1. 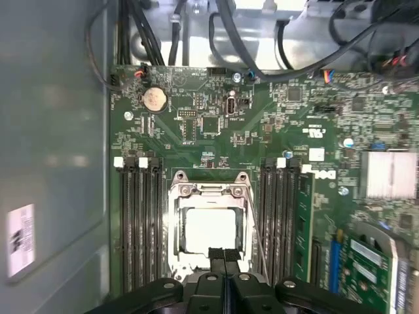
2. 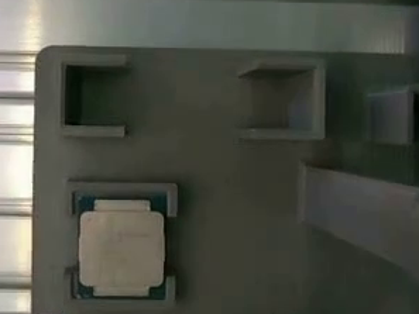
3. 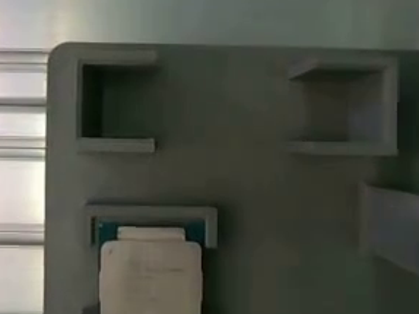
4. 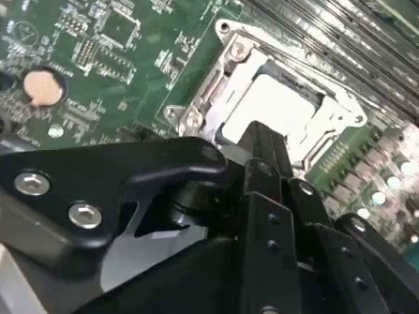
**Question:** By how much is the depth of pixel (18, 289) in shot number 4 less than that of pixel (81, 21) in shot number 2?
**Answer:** 22.0 cm

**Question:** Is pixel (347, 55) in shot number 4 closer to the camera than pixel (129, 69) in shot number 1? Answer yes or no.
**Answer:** yes

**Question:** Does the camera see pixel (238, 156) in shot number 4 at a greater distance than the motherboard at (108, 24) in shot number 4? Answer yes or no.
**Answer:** no

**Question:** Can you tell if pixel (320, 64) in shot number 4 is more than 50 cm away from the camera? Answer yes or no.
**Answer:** no

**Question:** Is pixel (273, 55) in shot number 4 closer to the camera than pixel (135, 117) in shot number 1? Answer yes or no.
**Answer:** yes

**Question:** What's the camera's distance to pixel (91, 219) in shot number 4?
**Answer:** ~7.2 cm

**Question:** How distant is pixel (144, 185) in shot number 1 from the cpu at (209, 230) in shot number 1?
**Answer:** ~7.1 cm

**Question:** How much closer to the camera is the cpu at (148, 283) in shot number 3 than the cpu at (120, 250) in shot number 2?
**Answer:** 3.7 cm

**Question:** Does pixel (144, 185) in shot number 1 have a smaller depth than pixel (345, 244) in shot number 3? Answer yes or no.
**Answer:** yes

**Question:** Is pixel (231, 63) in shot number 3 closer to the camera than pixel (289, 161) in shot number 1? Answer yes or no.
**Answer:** no

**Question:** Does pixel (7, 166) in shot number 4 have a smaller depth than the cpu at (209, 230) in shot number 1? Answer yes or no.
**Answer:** yes

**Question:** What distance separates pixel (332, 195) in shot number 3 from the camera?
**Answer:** ~26.5 cm

